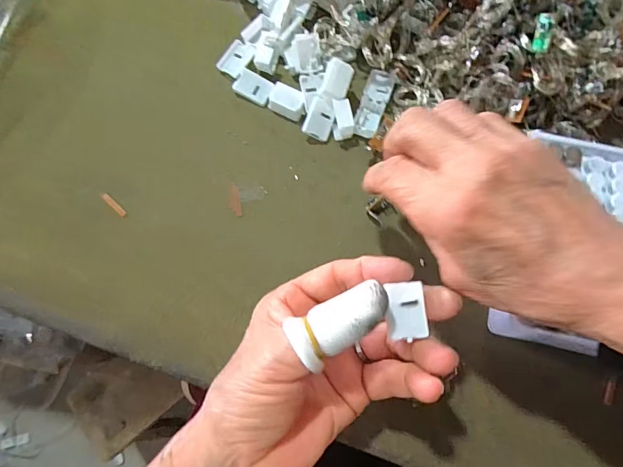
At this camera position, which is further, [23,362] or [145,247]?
[23,362]

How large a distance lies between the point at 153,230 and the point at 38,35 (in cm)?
18.3

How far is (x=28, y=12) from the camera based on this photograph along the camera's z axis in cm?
31.9

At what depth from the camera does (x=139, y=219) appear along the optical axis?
28.6 cm

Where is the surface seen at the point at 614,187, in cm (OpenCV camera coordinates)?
(19.5, -2.9, 26.7)

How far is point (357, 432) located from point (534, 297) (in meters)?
0.140

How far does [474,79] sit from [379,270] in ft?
0.566

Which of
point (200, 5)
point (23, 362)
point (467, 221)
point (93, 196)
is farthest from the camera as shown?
point (23, 362)

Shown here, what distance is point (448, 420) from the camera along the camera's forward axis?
0.257m

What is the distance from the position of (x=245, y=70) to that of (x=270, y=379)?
0.230 metres

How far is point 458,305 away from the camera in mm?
201

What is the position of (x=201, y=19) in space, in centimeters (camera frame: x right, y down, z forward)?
(-8.7, -17.0, 32.9)

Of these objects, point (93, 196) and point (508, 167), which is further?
point (93, 196)

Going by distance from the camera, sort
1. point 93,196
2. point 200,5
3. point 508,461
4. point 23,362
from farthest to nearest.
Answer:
point 23,362
point 200,5
point 93,196
point 508,461

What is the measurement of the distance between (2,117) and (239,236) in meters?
0.195

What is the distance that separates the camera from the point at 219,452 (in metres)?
0.188

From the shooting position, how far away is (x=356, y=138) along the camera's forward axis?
30.5 centimetres

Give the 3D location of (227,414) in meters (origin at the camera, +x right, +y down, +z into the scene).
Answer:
(-0.037, 0.080, 0.184)

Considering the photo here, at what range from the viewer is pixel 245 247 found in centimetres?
28.6

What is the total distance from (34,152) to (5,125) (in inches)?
1.32

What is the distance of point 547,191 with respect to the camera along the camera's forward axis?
17.7 cm

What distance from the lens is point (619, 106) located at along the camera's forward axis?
1.017 feet

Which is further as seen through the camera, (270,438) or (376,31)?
(376,31)
